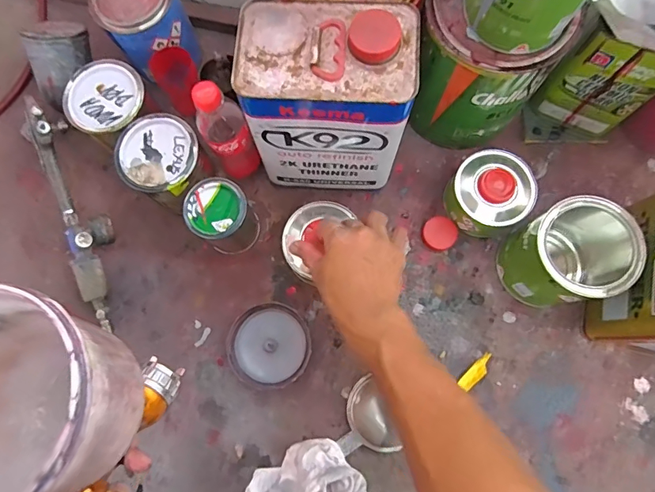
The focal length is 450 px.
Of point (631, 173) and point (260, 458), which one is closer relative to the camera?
point (260, 458)

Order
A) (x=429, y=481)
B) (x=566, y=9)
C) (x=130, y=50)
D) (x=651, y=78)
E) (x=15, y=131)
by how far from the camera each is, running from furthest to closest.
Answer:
(x=15, y=131) → (x=130, y=50) → (x=651, y=78) → (x=566, y=9) → (x=429, y=481)

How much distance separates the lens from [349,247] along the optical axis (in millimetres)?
449

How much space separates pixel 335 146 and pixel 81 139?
16.33 inches

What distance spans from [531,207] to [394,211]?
0.173 meters

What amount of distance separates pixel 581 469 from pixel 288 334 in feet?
1.274

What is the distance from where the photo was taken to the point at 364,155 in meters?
0.520

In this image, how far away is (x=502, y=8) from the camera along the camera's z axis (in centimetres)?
43.2

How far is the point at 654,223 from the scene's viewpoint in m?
0.503

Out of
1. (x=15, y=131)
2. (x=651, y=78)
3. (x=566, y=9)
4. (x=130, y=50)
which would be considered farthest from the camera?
(x=15, y=131)

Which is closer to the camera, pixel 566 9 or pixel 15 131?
pixel 566 9

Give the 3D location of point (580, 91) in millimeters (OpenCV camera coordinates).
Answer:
(323, -198, 590)

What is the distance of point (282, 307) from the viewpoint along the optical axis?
1.931 ft

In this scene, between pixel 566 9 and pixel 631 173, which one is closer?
pixel 566 9

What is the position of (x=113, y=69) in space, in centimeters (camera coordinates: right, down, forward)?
(-27.9, -22.9, 57.5)

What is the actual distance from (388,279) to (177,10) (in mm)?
456

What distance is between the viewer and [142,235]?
0.639 meters

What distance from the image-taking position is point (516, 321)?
23.93 inches

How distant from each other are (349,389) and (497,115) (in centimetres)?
39.2

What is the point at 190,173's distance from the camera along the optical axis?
542mm

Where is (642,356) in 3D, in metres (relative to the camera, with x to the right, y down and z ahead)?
(0.403, 0.142, 0.600)

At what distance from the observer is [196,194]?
544 millimetres

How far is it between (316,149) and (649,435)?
0.534 meters
